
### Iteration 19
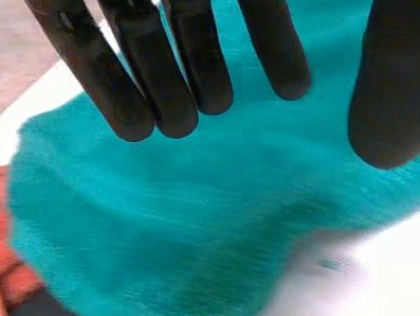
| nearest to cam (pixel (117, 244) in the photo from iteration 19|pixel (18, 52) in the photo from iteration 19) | pixel (117, 244) in the photo from iteration 19 |
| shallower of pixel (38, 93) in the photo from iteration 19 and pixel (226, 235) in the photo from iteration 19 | pixel (226, 235) in the photo from iteration 19 |

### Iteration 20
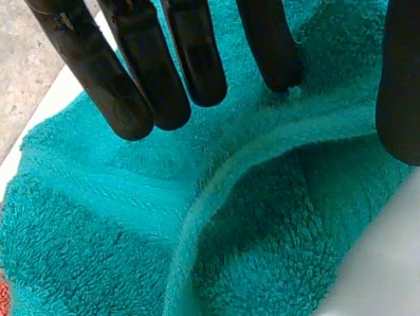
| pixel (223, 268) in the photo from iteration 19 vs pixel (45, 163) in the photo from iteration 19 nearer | pixel (223, 268) in the photo from iteration 19 |
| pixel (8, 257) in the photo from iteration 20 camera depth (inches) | 7 |
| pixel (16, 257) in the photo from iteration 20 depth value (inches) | 7 |
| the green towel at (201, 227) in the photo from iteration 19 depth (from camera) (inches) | 10 |
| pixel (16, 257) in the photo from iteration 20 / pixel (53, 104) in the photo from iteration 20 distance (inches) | 14 |
